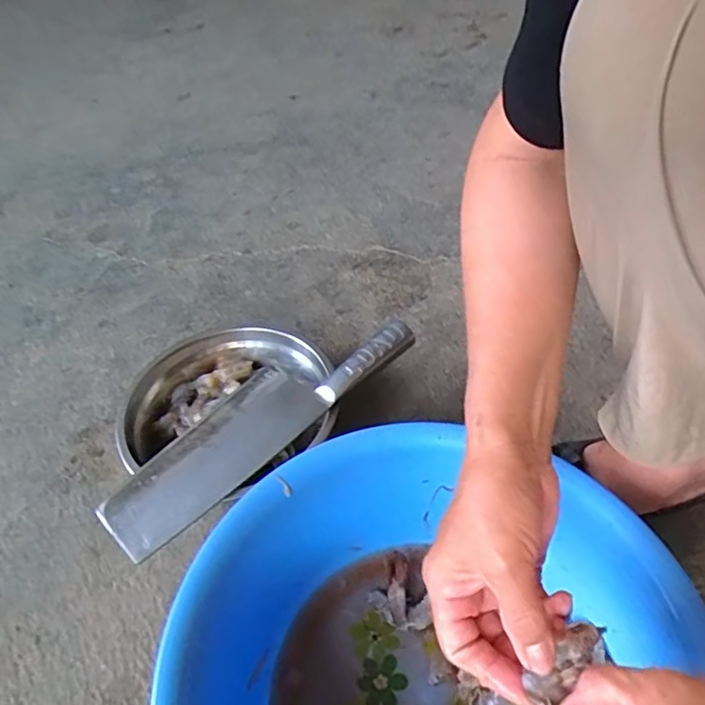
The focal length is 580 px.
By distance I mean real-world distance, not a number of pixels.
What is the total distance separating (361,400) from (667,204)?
429mm

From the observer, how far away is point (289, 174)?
3.206 feet

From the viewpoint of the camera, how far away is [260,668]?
435mm

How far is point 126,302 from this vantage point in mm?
773

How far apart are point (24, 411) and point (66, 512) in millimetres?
161

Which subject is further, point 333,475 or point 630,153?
point 333,475

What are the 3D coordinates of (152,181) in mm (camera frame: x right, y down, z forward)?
(-340, -290, 975)

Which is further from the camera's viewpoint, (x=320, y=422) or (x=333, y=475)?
(x=320, y=422)

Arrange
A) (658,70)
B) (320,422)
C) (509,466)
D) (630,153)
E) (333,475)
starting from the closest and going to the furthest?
(658,70)
(630,153)
(509,466)
(333,475)
(320,422)

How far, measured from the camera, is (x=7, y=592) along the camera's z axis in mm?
513

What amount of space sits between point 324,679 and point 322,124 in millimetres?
932

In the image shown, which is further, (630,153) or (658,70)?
(630,153)

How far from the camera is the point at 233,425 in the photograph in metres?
0.526

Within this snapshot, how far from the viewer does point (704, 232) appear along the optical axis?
22.9cm

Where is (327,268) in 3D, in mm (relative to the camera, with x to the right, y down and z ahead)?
(-34, -115, 792)

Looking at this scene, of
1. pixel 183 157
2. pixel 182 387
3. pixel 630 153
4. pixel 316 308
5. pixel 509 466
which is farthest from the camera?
pixel 183 157

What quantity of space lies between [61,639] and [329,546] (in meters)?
0.238

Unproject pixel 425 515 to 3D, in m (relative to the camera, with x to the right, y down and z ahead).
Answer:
(0.063, 0.140, 0.494)

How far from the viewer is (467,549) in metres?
0.302

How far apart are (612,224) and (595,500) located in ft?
0.733

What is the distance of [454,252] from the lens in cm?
79.0

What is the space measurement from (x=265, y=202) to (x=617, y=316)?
2.230 ft

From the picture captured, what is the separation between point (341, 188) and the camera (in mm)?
933
